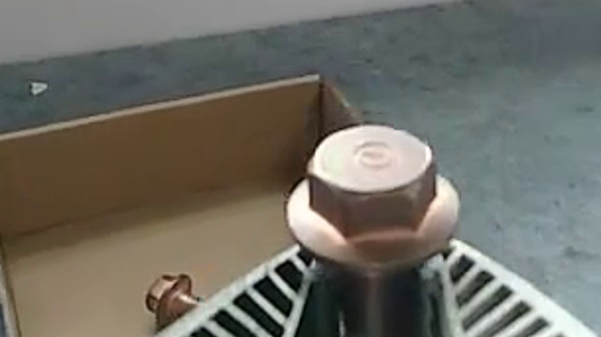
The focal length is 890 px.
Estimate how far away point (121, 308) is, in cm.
35.0
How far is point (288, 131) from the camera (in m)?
0.420
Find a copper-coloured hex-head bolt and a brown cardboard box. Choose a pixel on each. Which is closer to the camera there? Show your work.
Copper-coloured hex-head bolt: at (168, 296), depth ≈ 33.5 cm
Brown cardboard box: at (103, 203), depth ≈ 39.1 cm
Comparison: 33.5 < 39.1
Answer: copper-coloured hex-head bolt
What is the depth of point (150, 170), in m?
0.395
